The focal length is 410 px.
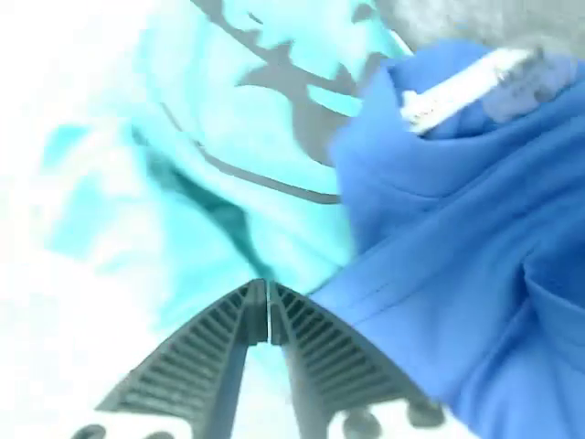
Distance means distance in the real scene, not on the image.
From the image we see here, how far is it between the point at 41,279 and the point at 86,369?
58mm

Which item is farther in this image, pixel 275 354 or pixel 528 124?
pixel 275 354

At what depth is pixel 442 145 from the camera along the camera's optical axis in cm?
13.4

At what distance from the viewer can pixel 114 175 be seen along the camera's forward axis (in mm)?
144

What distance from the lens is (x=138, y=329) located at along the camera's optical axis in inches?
7.44

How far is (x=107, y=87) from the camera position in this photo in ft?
0.508

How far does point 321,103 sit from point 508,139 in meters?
0.068

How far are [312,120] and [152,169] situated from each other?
63mm

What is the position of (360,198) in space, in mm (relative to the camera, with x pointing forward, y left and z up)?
(147, -25, 8)

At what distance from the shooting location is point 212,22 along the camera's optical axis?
0.164 metres

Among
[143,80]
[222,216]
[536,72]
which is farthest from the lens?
[222,216]

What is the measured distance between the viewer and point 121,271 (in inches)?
6.81

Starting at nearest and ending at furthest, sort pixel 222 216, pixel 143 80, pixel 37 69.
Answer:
pixel 143 80, pixel 222 216, pixel 37 69

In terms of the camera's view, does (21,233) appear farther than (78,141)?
Yes

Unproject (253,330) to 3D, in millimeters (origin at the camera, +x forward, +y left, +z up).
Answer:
(119, 11, -32)

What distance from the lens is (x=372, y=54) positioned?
155 mm

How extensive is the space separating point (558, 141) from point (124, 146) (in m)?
0.141

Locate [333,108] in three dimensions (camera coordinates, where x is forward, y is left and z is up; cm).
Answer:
(16.3, -1.7, 4.4)

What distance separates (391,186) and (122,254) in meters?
0.110

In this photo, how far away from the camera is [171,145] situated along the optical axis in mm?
151

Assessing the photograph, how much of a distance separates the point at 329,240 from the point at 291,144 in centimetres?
4.1

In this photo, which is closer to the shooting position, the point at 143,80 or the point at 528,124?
the point at 528,124

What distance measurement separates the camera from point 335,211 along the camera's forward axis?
16.6 cm
